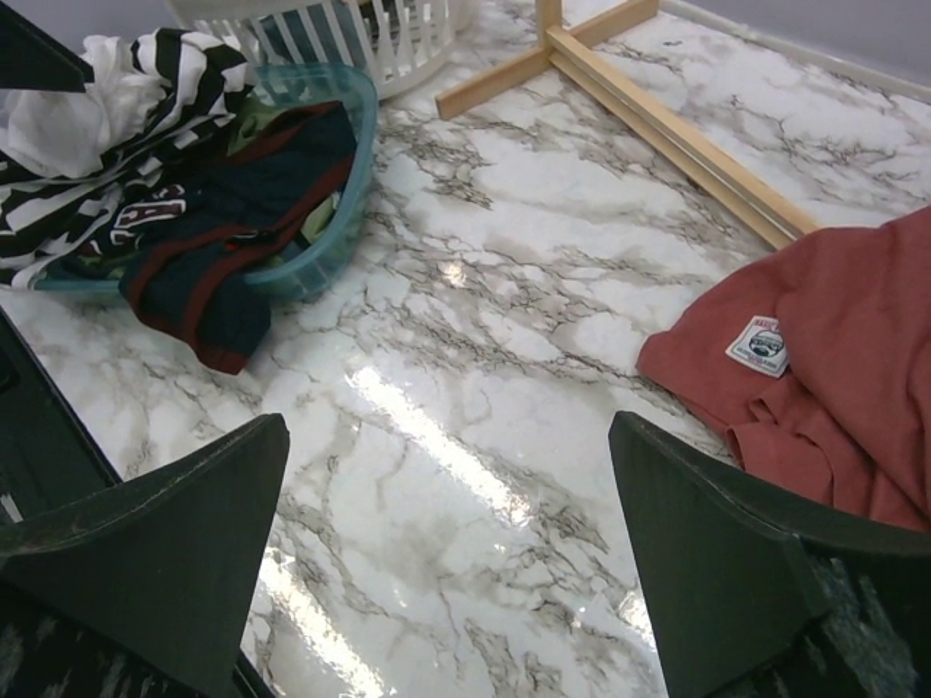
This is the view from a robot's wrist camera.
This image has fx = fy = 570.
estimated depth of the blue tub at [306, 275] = 43.8 centimeters
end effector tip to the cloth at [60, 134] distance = 43.5 centimeters
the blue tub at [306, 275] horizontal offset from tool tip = left 11.7 centimeters
